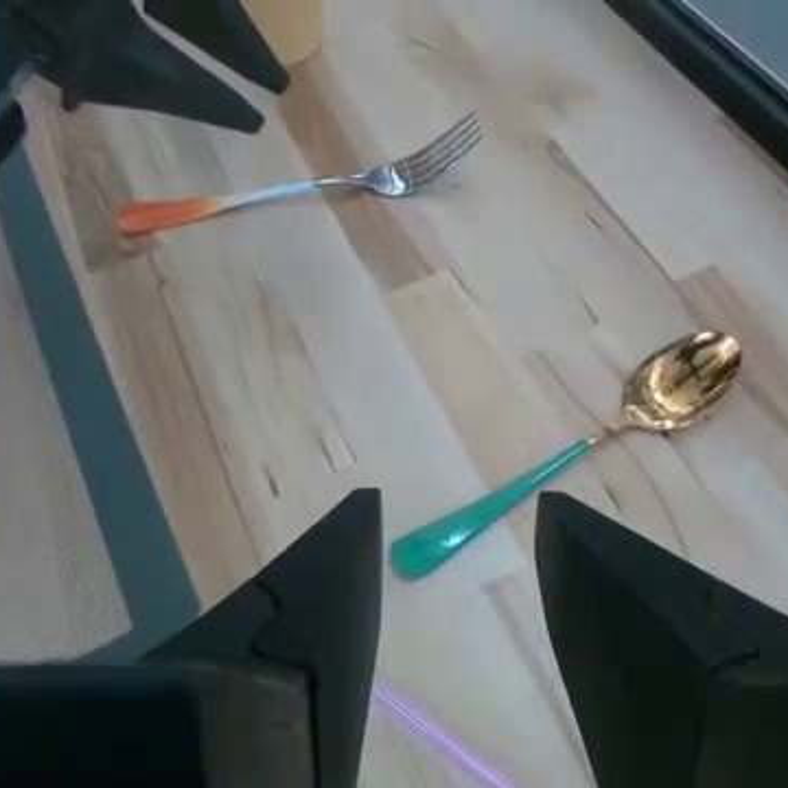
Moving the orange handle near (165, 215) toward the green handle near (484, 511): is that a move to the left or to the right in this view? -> right
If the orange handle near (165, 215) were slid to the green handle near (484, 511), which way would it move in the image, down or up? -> down
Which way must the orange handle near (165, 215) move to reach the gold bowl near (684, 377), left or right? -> right
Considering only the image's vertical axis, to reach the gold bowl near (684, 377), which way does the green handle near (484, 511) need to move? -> up
